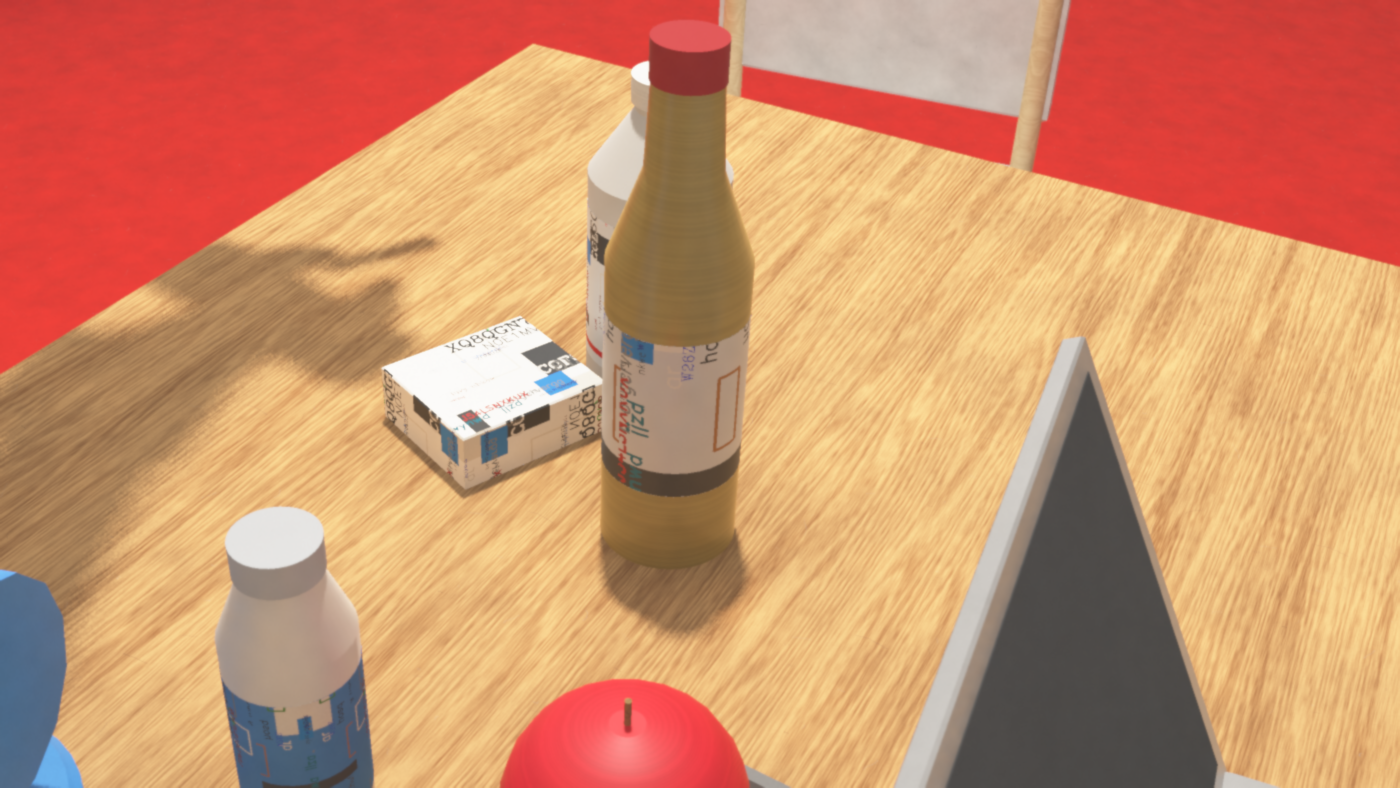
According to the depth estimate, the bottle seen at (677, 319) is 62 centimeters from the camera.
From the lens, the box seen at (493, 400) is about 73 centimeters away.
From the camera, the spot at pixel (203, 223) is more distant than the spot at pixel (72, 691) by 207 centimeters.
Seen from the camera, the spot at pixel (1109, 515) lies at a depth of 51 centimeters.
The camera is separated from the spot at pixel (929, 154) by 103 centimeters.
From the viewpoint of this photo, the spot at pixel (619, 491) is 67 centimeters away.
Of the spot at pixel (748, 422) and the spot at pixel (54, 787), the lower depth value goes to the spot at pixel (54, 787).
